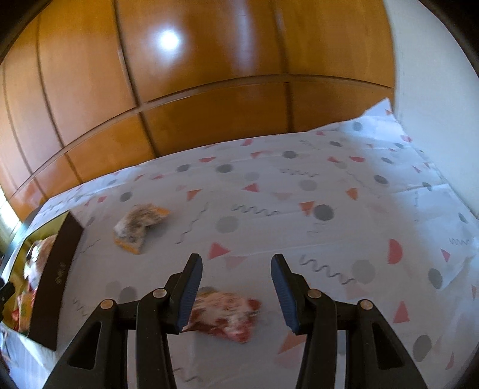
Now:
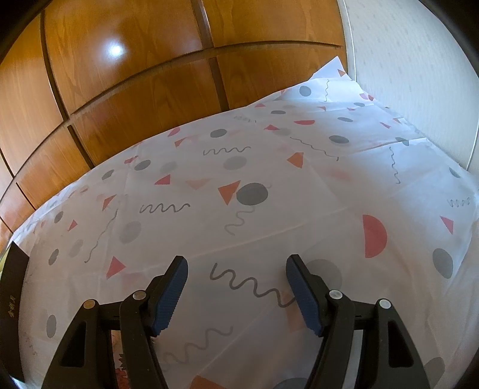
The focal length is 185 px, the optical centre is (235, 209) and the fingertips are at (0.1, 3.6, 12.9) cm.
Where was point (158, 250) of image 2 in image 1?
[259, 242]
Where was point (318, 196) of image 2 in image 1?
[365, 222]
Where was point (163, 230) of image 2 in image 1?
[260, 227]
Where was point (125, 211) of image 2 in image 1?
[216, 206]
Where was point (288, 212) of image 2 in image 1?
[347, 229]
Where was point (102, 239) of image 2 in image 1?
[195, 226]
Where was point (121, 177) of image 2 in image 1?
[203, 174]
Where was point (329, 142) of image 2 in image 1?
[374, 181]
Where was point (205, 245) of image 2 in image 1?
[295, 242]
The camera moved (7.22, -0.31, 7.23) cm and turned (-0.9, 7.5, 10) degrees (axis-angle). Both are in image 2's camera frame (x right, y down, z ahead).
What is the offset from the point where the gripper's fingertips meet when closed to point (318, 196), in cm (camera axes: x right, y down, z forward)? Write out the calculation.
Same point in image 1: (365, 222)
Lens distortion: too large to triangulate
Estimated depth ≈ 15.6 cm
Right of the camera ≈ 7.6 cm
Down from the camera ≈ -1.2 cm
Offset = (right, down, depth) − fingertips = (7.6, -1.2, 15.6) − (0.1, 3.6, 12.9) = (7.5, -4.8, 2.7) cm
Between the fingers? no
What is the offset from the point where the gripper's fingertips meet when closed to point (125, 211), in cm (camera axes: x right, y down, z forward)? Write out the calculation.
Same point in image 1: (216, 206)
Lens distortion: too large to triangulate
Estimated depth ≈ 20.0 cm
Right of the camera ≈ -13.7 cm
Down from the camera ≈ 0.2 cm
Offset = (right, down, depth) − fingertips = (-13.7, 0.2, 20.0) − (0.1, 3.6, 12.9) = (-13.8, -3.4, 7.1) cm
Between the fingers? no
